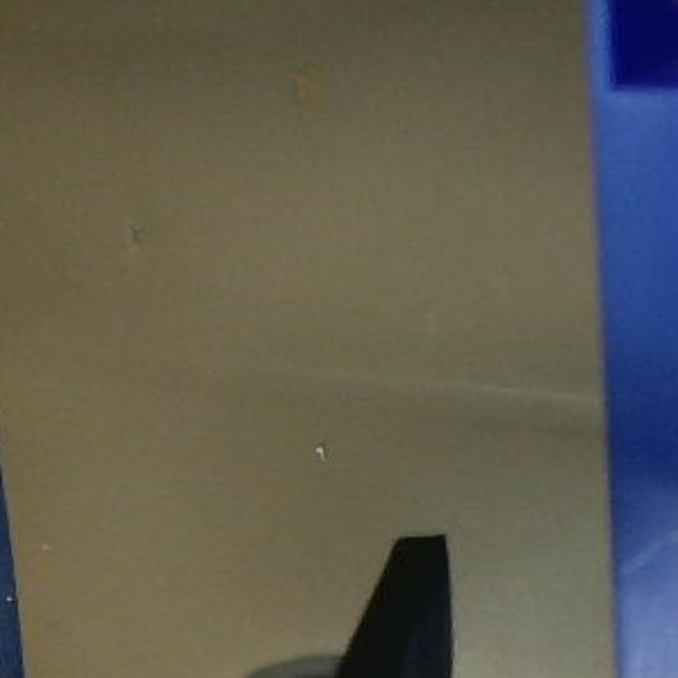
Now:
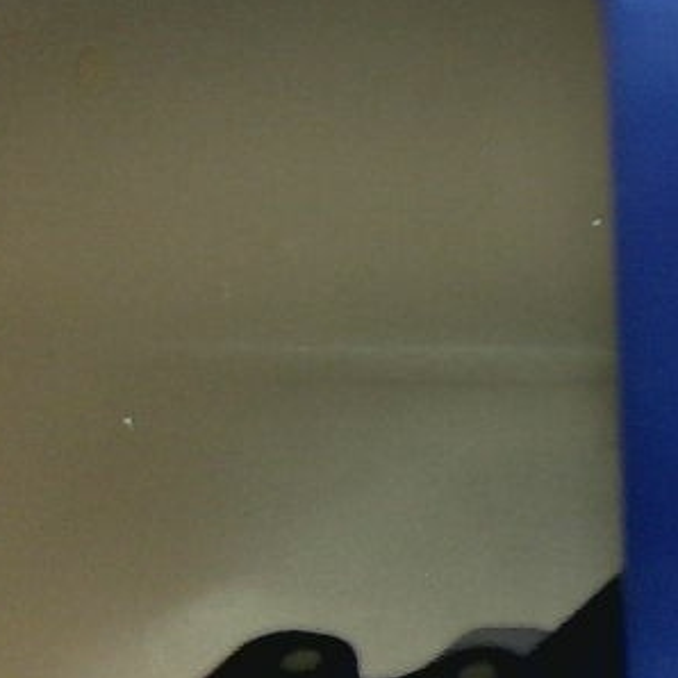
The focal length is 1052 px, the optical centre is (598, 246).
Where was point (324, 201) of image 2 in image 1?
[531, 240]
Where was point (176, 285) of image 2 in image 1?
[373, 318]
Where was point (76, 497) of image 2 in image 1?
[256, 528]
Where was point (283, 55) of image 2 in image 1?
[501, 83]
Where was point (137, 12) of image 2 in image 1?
[356, 33]
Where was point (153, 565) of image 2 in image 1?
[327, 606]
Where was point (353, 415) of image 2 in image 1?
[544, 469]
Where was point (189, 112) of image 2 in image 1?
[400, 139]
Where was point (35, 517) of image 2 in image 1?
[215, 545]
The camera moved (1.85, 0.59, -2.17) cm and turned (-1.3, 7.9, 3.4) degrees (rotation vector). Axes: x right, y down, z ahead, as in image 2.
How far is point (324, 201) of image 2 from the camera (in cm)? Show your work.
Same point in image 1: (531, 240)
Lens distortion: small
With the camera's turn undone = (531, 240) rotated by (1.3, -7.9, -3.4) degrees = (382, 224)
Parallax in x = 382 - 324 = 58 px
Pixels from centre = 382 - 598 = -216 px
Depth = (focal length * move right - pixels from centre * move ahead) / parallax = (1052 * 1.85 - (-216) * (-2.17)) / 58 = (1946.2 - 468.72) / 58 = 1477.48 / 58 = 25.5 cm
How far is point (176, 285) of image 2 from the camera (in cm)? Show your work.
Same point in image 1: (373, 318)
Lens distortion: small
With the camera's turn undone = (373, 318) rotated by (1.3, -7.9, -3.4) degrees = (220, 315)
Parallax in x = 220 - 176 = 44 px
Pixels from centre = 220 - 598 = -378 px
Depth = (focal length * move right - pixels from centre * move ahead) / parallax = (1052 * 1.85 - (-378) * (-2.17)) / 44 = (1946.2 - 820.26) / 44 = 1125.94 / 44 = 25.6 cm
